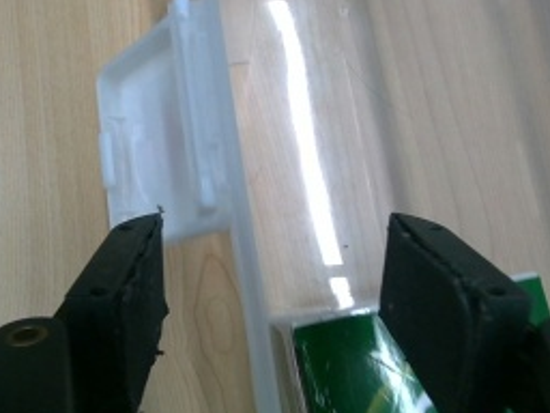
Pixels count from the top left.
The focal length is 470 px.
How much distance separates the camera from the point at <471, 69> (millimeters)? I'd estimate 243 mm.
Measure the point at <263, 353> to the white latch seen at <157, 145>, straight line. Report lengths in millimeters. About 104 mm apart.
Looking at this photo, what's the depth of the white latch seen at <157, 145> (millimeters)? It's roughly 154 mm from the lens.
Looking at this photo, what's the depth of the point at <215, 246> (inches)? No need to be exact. Roughly 8 in.
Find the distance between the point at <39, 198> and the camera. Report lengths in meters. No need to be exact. That's 0.21 m.
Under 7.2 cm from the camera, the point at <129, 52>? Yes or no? No
